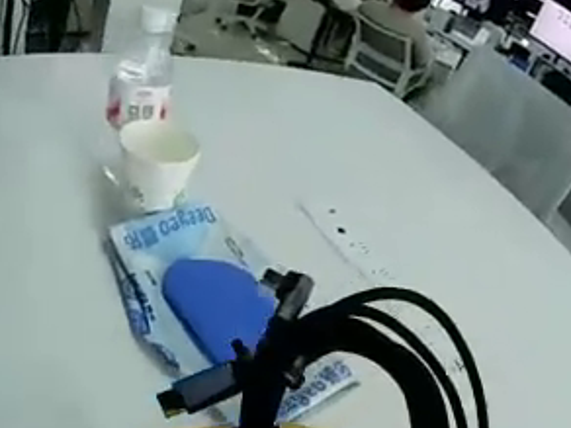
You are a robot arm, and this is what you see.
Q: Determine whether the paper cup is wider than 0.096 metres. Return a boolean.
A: False
